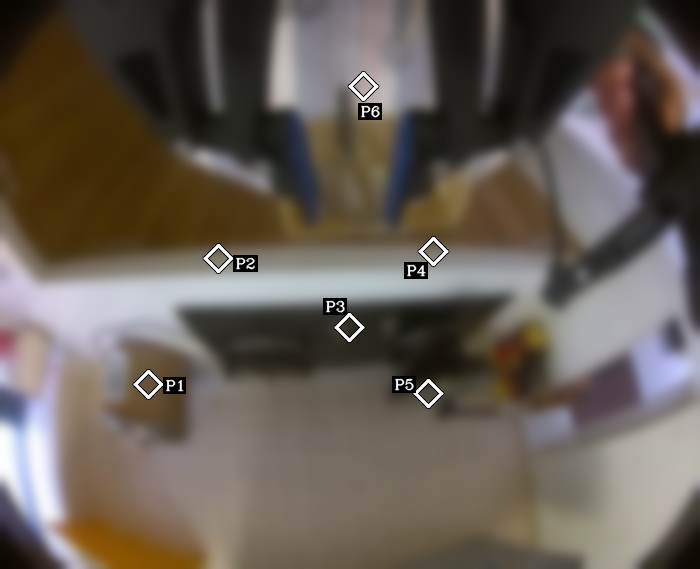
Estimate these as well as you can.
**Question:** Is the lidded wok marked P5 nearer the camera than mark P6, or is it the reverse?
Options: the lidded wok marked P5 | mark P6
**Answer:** mark P6

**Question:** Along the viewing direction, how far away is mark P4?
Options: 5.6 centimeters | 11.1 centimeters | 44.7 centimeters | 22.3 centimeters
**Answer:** 44.7 centimeters

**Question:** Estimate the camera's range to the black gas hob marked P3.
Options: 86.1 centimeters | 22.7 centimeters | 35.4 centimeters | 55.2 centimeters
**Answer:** 55.2 centimeters

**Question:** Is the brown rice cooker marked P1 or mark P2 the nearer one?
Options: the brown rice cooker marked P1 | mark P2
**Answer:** mark P2

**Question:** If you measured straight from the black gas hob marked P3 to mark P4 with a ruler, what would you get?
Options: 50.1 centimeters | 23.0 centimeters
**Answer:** 23.0 centimeters

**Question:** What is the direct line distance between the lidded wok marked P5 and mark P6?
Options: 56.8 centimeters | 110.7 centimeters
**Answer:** 56.8 centimeters

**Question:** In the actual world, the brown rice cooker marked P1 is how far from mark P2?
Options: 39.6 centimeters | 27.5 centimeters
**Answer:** 39.6 centimeters

